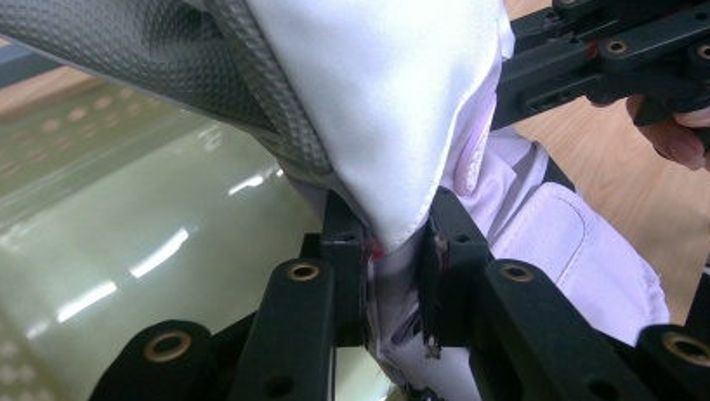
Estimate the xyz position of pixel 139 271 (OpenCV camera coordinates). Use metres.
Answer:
(-0.130, 0.043, 0.226)

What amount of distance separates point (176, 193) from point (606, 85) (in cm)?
24.2

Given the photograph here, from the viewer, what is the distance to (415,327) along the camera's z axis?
94 millimetres

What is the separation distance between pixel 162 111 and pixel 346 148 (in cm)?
23.4

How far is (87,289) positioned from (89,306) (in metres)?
0.01

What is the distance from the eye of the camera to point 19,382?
0.18 metres

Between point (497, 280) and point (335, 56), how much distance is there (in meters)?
0.05

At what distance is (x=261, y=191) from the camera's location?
0.27m

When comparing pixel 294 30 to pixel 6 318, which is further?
pixel 6 318

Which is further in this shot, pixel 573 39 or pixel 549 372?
pixel 573 39

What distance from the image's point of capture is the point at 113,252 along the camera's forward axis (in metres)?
0.23

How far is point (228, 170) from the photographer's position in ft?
0.88

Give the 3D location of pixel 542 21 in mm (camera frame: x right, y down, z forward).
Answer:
(67, -63, 133)

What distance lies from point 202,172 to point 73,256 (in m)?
0.09

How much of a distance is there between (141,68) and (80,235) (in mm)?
194

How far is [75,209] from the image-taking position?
0.751 feet

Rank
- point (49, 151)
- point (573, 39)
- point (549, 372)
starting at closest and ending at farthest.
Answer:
point (549, 372)
point (573, 39)
point (49, 151)

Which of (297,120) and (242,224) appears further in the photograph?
(242,224)

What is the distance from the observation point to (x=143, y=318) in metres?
0.22

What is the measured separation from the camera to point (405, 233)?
85 mm

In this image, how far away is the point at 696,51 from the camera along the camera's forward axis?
10.7cm

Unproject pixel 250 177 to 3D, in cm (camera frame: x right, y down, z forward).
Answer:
(-7.5, -1.6, 27.1)

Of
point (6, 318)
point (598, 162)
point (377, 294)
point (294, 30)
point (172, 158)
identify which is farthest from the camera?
point (598, 162)
